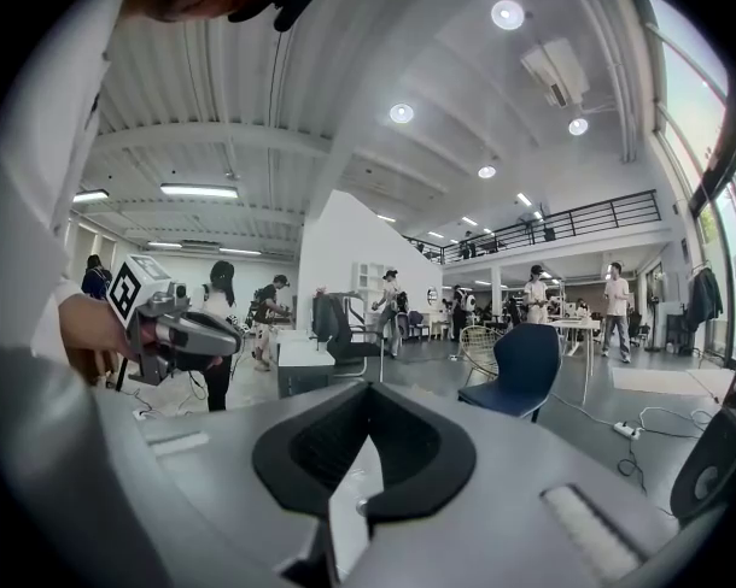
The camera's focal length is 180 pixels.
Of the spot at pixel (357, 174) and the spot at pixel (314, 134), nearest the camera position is the spot at pixel (314, 134).
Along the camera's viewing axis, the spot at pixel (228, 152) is 1.51 metres out.
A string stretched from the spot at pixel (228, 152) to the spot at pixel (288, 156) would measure 0.75 metres.
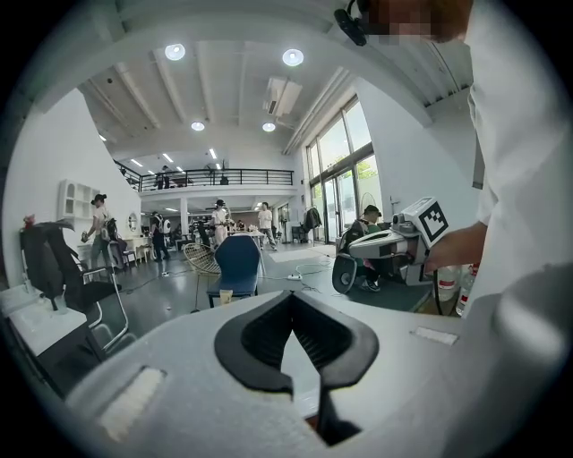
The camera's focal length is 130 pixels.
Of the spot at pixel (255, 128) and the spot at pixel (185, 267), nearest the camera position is the spot at pixel (185, 267).
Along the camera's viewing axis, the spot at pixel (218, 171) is 5.79 metres out.
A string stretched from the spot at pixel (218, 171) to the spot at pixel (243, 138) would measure 2.02 metres.
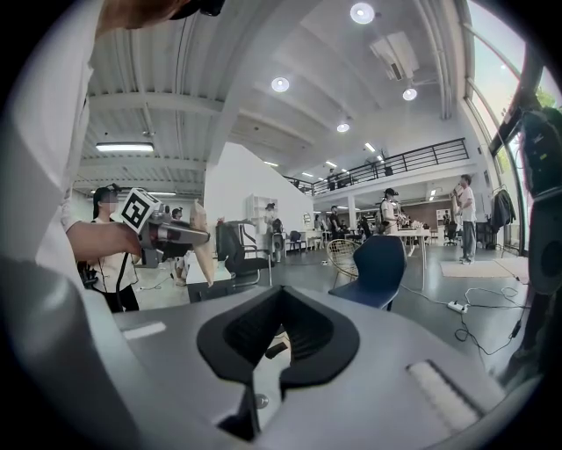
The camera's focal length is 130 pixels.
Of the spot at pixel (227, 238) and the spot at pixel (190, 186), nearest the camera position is the spot at pixel (227, 238).
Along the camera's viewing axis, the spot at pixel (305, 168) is 7.50 metres out.
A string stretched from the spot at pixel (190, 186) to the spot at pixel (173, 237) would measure 5.14 metres.
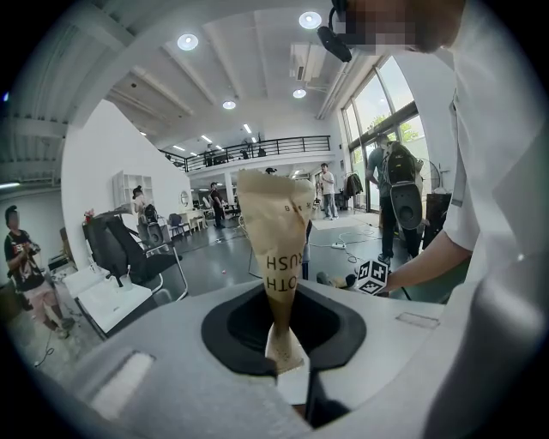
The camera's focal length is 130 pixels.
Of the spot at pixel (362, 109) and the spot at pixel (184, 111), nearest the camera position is the spot at pixel (362, 109).
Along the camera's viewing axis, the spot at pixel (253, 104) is 5.09 metres out.
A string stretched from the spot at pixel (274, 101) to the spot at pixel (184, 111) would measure 4.43 metres.
